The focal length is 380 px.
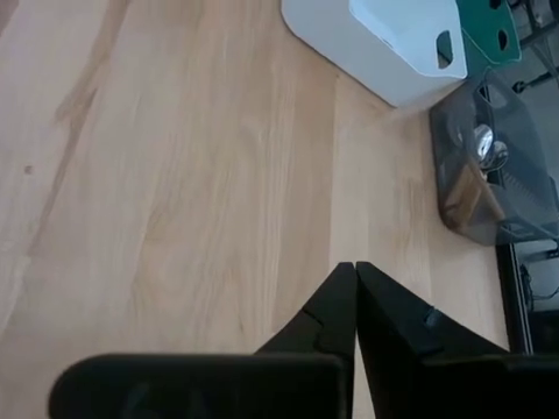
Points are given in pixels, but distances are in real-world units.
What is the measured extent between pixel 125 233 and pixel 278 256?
0.104 m

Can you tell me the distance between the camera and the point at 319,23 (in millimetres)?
329

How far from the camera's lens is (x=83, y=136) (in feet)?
0.720

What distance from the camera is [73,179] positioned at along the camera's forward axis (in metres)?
0.210

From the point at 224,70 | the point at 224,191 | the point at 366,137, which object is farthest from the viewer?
the point at 366,137

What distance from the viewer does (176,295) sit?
223 millimetres

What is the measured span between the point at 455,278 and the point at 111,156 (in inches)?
14.36

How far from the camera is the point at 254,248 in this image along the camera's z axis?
0.263 metres

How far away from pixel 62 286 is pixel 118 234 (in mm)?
37

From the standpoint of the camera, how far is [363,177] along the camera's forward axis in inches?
14.14

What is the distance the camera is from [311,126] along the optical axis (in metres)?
0.335

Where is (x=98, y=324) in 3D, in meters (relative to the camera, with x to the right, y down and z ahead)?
(-0.090, 0.057, 0.196)

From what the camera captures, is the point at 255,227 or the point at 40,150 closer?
the point at 40,150

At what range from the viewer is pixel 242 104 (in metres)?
0.295

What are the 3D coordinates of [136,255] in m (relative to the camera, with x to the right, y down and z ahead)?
(-0.079, 0.026, 0.217)

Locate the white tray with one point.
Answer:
(390, 41)

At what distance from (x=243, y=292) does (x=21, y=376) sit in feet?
0.386
